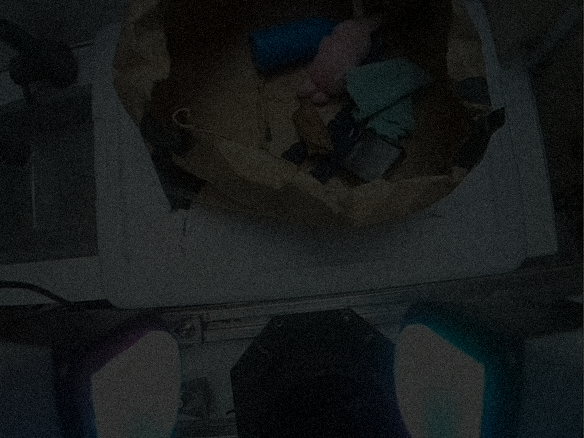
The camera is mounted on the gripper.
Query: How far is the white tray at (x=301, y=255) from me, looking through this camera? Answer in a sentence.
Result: The estimated depth of the white tray at (x=301, y=255) from the camera is 27.4 centimeters.
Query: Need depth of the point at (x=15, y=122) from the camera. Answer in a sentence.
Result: The point at (x=15, y=122) sits 31.5 centimeters from the camera.
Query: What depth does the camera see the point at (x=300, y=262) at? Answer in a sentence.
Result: The z-distance from the camera to the point at (x=300, y=262) is 27.4 centimeters.
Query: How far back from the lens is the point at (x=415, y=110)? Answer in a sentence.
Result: Measured from the camera, the point at (x=415, y=110) is 27.2 centimeters away.
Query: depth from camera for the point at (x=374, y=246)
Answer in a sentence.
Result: The estimated depth of the point at (x=374, y=246) from the camera is 27.2 centimeters.
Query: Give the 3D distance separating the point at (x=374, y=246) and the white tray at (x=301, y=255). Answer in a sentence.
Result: Between the point at (x=374, y=246) and the white tray at (x=301, y=255), the distance is 6.7 centimeters.
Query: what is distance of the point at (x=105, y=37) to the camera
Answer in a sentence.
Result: From the look of it, the point at (x=105, y=37) is 29.5 centimeters from the camera.
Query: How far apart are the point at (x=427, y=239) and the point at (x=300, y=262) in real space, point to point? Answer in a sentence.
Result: The estimated distance from the point at (x=300, y=262) to the point at (x=427, y=239) is 11.7 centimeters.
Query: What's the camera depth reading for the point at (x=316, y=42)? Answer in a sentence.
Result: The point at (x=316, y=42) is at a depth of 26.3 centimeters.
